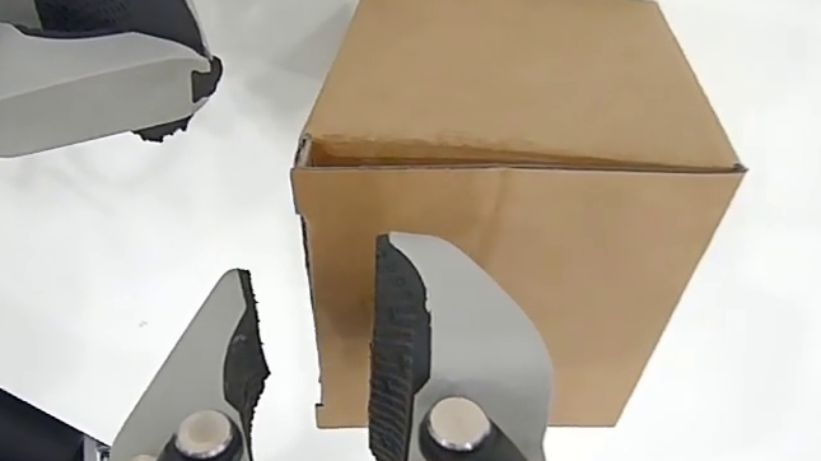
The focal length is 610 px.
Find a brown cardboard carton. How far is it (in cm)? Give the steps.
Position in the image: (549, 134)
Edge pixels: (297, 206), (727, 204)
Apparent size = sqrt((727 - 297)^2 + (206 - 204)^2) = 430 px
Real size: about 7.9 cm
Depth = focal length * real size / apparent size = 610 * 7.9 / 430 = 11.2 cm
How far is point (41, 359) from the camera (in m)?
0.317
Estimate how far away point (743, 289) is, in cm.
22.4
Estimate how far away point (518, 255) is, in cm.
11.6
